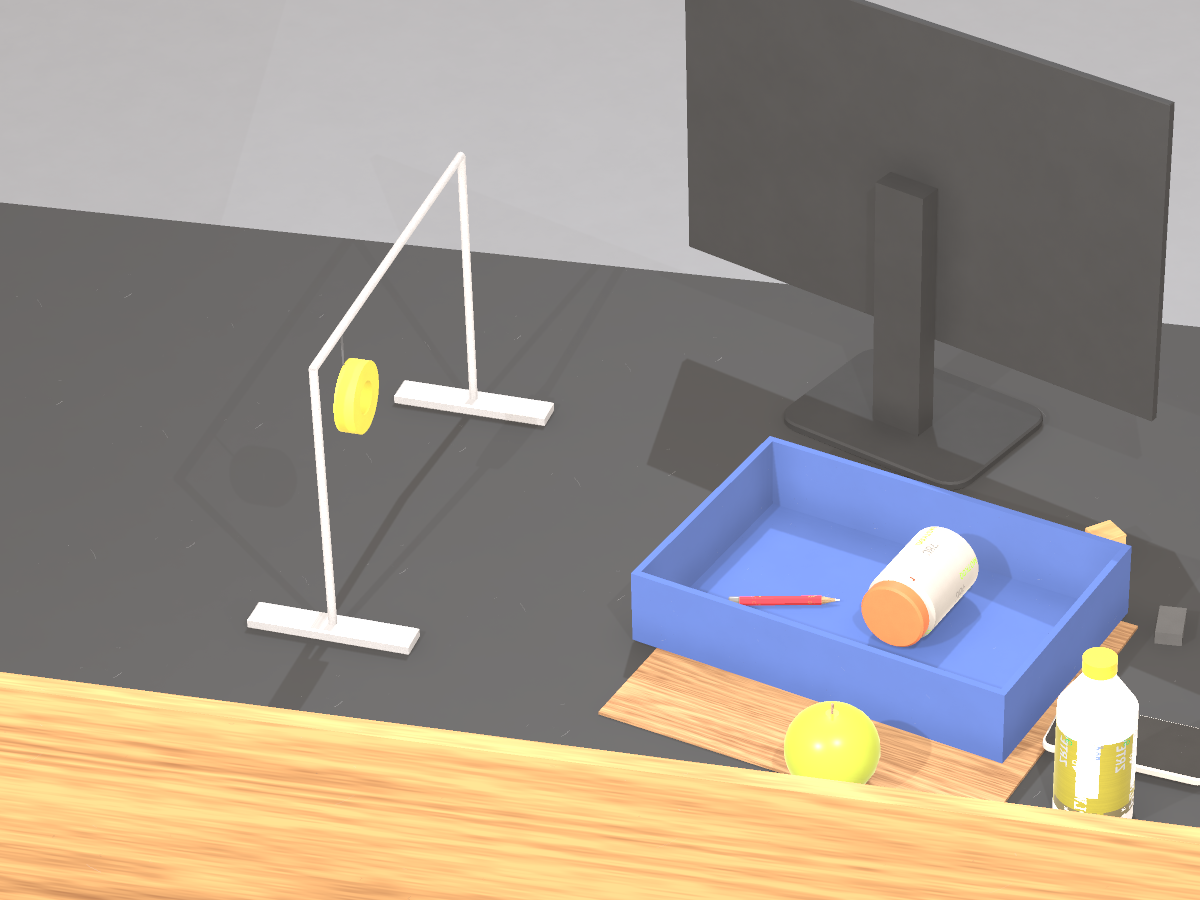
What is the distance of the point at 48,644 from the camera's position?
12.463 ft

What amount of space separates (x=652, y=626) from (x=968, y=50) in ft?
2.003

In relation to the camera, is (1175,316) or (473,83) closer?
(1175,316)

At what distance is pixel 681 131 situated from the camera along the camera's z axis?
252.43 inches

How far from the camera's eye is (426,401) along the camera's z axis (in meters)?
4.111

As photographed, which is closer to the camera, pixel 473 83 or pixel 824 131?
pixel 824 131

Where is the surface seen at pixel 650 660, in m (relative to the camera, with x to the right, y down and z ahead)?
(0.046, 0.193, 3.748)

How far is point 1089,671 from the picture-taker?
11.337 ft

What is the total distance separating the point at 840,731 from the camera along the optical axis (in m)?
3.532

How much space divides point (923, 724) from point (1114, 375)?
0.439 m

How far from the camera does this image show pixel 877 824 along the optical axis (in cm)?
318.6

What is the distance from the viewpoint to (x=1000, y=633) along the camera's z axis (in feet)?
12.347

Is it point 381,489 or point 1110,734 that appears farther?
point 381,489

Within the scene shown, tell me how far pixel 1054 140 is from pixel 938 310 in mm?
261

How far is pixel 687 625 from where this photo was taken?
3.729 m

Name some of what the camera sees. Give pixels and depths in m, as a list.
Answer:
- pencil (781, 600): 3.805 m
- bottle (1096, 740): 3.467 m

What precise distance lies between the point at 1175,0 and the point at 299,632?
3.314 metres

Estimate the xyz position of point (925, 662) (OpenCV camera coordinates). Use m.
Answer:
(0.297, 0.194, 3.729)
